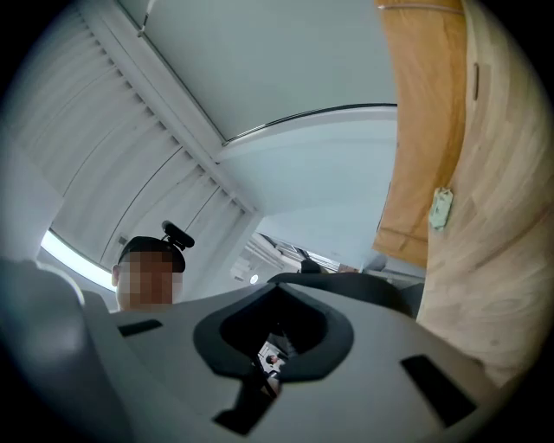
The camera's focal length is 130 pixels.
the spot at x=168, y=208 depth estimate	127.9 centimeters
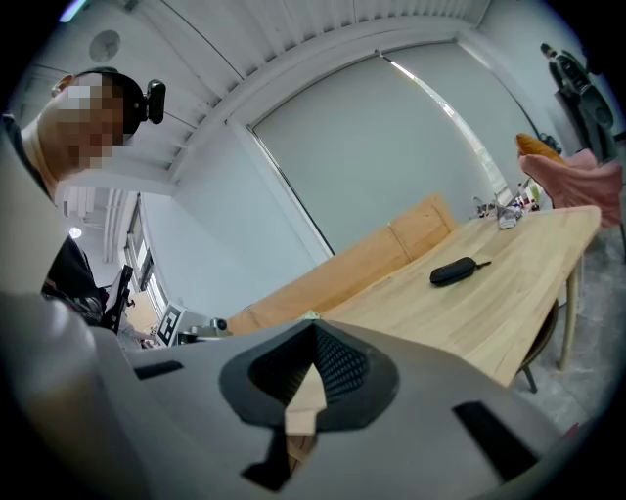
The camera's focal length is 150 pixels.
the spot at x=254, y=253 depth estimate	109.8 centimeters
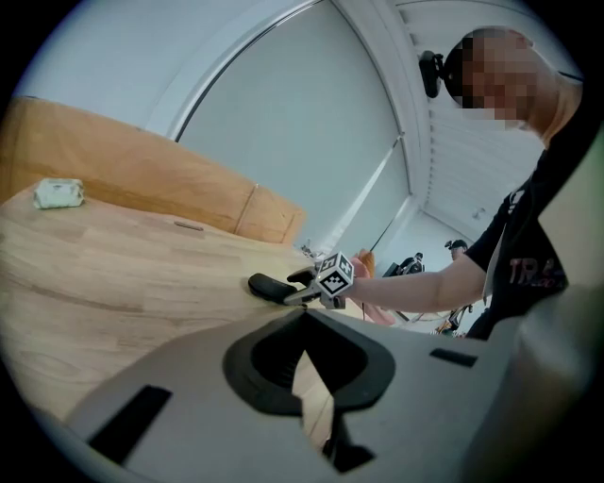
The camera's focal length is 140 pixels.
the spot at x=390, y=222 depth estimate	285.6 centimeters
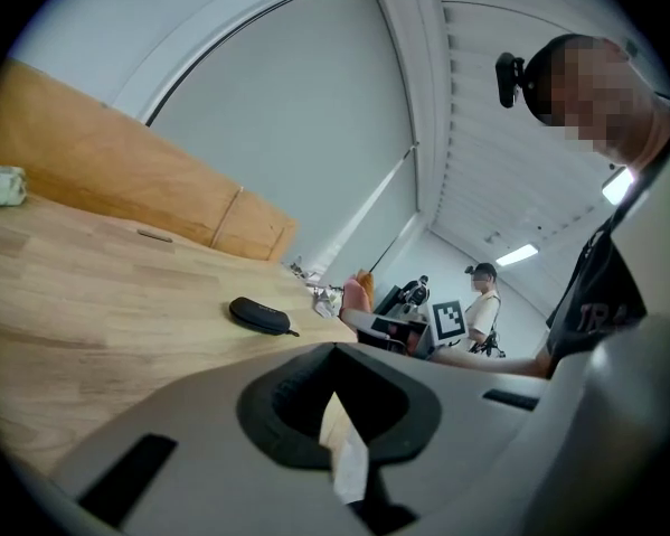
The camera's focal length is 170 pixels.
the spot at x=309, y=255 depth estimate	158.1 centimeters
